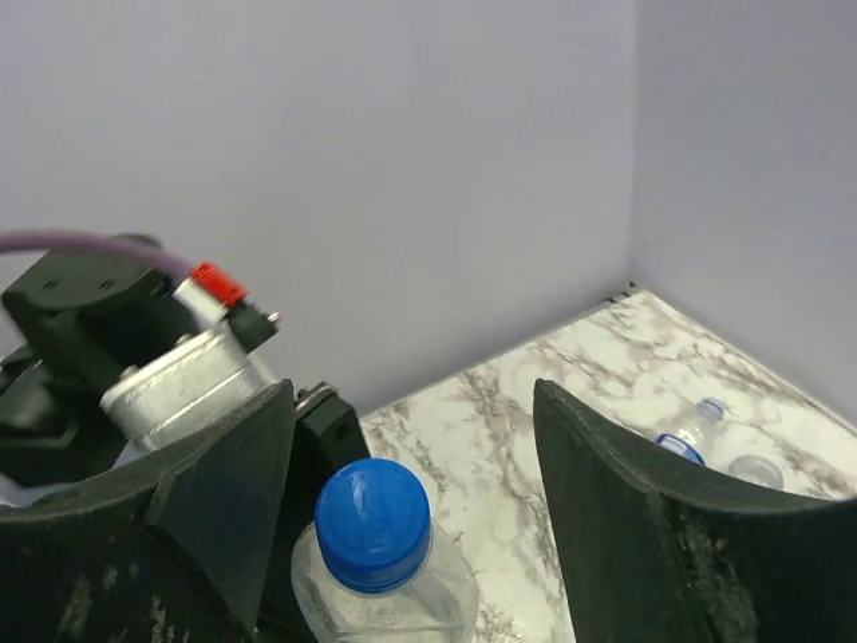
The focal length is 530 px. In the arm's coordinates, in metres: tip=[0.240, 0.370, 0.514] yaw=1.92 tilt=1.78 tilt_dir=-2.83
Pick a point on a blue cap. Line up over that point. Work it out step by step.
Blue cap: pixel (372, 516)
Going straight down, the gripper lands: below the image
Offset right in the image ≈ -0.012 m
Offset up in the image ≈ -0.030 m (measured parallel to the ground, though from here the point appears above the landing spot)
Image right, in the arm's axes = (cos(yaw), sin(yaw)) = (cos(1.92), sin(1.92)) = (-0.342, 0.940)
Image up, in the arm's axes = (-sin(yaw), cos(yaw)) = (-0.940, -0.342)
Move = offset right · image right + offset up · image up = -0.012 · (-0.342, 0.940) + (-0.030) · (-0.940, -0.342) = (0.032, -0.001) m
New position = tip + move = (0.240, 0.370) + (0.032, -0.001) = (0.272, 0.369) m
Distance to move = √(0.032² + (-0.001)²) = 0.032 m
Already lined up (within 0.02 m)? 0.032 ≥ 0.02, so no
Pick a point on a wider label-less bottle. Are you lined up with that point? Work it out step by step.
Wider label-less bottle: pixel (379, 575)
Going straight down, the gripper lands: below the image
Offset right in the image ≈ -0.012 m
Offset up in the image ≈ -0.040 m (measured parallel to the ground, though from here the point appears above the landing spot)
Image right, in the arm's axes = (cos(yaw), sin(yaw)) = (cos(1.92), sin(1.92)) = (-0.342, 0.940)
Image up, in the arm's axes = (-sin(yaw), cos(yaw)) = (-0.940, -0.342)
Move = offset right · image right + offset up · image up = -0.012 · (-0.342, 0.940) + (-0.040) · (-0.940, -0.342) = (0.042, 0.002) m
New position = tip + move = (0.240, 0.370) + (0.042, 0.002) = (0.282, 0.372) m
Distance to move = √(0.042² + 0.002²) = 0.042 m
Lined up (within 0.02 m)? 0.042 ≥ 0.02, so no
